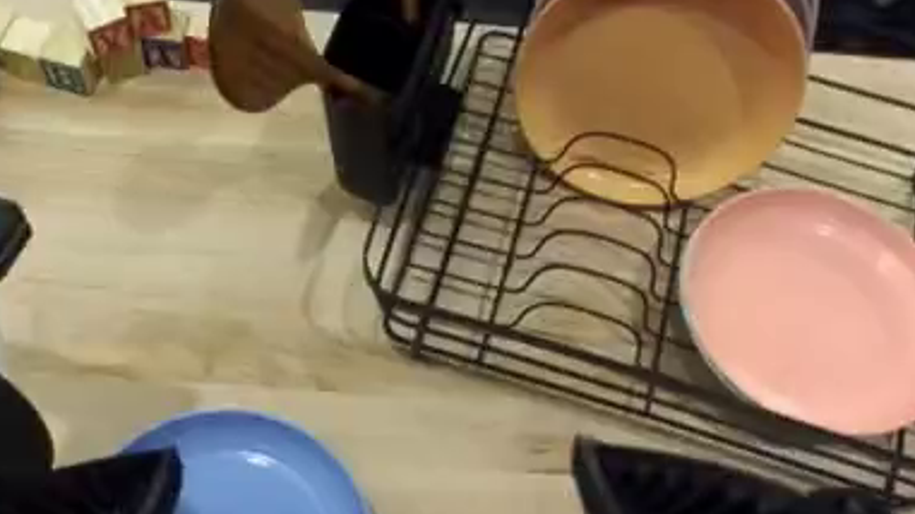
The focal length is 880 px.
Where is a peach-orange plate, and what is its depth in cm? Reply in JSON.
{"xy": [661, 68], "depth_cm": 56.2}
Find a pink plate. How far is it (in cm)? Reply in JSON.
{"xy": [822, 308], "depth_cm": 57.6}
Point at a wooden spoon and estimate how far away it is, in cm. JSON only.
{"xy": [270, 44], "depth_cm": 42.7}
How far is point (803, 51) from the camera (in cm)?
51.5
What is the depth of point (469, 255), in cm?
60.3
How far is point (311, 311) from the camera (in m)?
0.583
